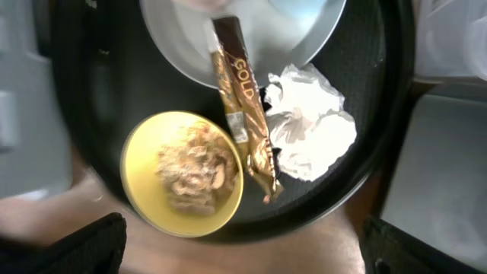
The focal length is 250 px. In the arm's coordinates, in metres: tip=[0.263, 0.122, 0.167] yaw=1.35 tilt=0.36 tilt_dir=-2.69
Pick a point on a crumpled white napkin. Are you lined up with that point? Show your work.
Crumpled white napkin: pixel (308, 122)
Where the gripper would land: (275, 153)
Gap right in the image ≈ 0.027 m
Gap up in the image ≈ 0.029 m
Image right, in the arm's axes = (cos(yaw), sin(yaw)) = (cos(1.35), sin(1.35)) = (0.219, 0.976)
Image up, in the arm's axes = (-sin(yaw), cos(yaw)) = (-0.976, 0.219)
Move = gap right × image right + gap up × image up = 0.027 × (0.219, 0.976) + 0.029 × (-0.976, 0.219) = (-0.022, 0.033) m
Goal = tip + move = (0.263, 0.122) + (-0.022, 0.033) = (0.241, 0.155) m
Length of the move = √((-0.022)² + 0.033²) = 0.040 m
Lined up (within 0.02 m)? 0.040 ≥ 0.02, so no
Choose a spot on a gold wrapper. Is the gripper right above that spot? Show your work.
Gold wrapper: pixel (243, 114)
Where the gripper would land: (275, 153)
Gap right in the image ≈ -0.029 m
Gap up in the image ≈ 0.034 m
Image right, in the arm's axes = (cos(yaw), sin(yaw)) = (cos(1.35), sin(1.35)) = (0.219, 0.976)
Image up, in the arm's axes = (-sin(yaw), cos(yaw)) = (-0.976, 0.219)
Move = gap right × image right + gap up × image up = -0.029 × (0.219, 0.976) + 0.034 × (-0.976, 0.219) = (-0.040, -0.021) m
Goal = tip + move = (0.263, 0.122) + (-0.040, -0.021) = (0.223, 0.101) m
Length of the move = √((-0.040)² + (-0.021)²) = 0.045 m
Lined up (within 0.02 m)? 0.045 ≥ 0.02, so no
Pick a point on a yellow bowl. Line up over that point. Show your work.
Yellow bowl: pixel (138, 183)
Where the gripper would land: (275, 153)
Gap right in the image ≈ -0.142 m
Gap up in the image ≈ -0.039 m
Image right, in the arm's axes = (cos(yaw), sin(yaw)) = (cos(1.35), sin(1.35)) = (0.219, 0.976)
Image up, in the arm's axes = (-sin(yaw), cos(yaw)) = (-0.976, 0.219)
Move = gap right × image right + gap up × image up = -0.142 × (0.219, 0.976) + (-0.039) × (-0.976, 0.219) = (0.007, -0.147) m
Goal = tip + move = (0.263, 0.122) + (0.007, -0.147) = (0.270, -0.025) m
Length of the move = √(0.007² + (-0.147)²) = 0.147 m
Lined up already (within 0.02 m)? 0.147 ≥ 0.02, so no
